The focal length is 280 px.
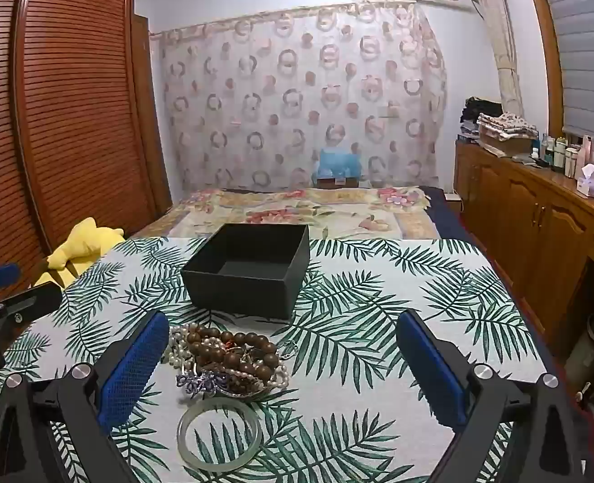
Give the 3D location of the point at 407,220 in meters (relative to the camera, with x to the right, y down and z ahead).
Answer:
(0.493, -0.091, 1.174)

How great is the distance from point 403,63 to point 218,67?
4.761 feet

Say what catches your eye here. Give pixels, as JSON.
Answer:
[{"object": "pale bangle", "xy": [219, 434]}, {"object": "empty black box", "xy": [251, 269]}]

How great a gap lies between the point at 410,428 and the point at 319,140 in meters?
2.129

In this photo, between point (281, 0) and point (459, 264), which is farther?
point (281, 0)

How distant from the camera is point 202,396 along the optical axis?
218 mm

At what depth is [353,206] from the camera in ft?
4.418

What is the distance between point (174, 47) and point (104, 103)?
1.341 meters

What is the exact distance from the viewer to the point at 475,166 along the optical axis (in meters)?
1.620

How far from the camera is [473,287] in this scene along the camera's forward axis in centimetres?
30.9

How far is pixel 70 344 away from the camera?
10.19 inches

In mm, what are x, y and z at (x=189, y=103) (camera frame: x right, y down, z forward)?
(-894, -1160, 2021)

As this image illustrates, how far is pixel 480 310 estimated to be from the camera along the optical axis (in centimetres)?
27.3

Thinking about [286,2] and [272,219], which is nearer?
[272,219]

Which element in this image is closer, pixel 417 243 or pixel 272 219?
pixel 417 243

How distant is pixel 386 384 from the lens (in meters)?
0.217

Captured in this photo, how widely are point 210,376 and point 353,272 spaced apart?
9.15 inches

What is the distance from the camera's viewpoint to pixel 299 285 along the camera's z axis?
0.342 metres
